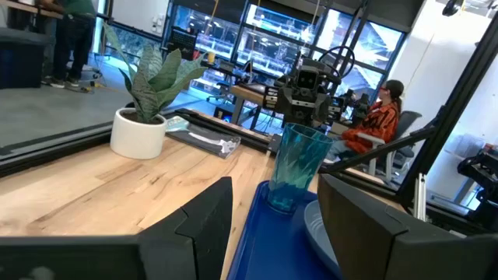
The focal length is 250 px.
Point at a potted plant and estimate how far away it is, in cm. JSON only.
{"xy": [154, 84], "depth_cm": 46.7}
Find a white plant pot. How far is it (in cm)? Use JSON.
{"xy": [137, 138], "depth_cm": 48.1}
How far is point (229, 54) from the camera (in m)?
4.559
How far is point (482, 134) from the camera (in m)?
3.366
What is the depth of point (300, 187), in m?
0.456
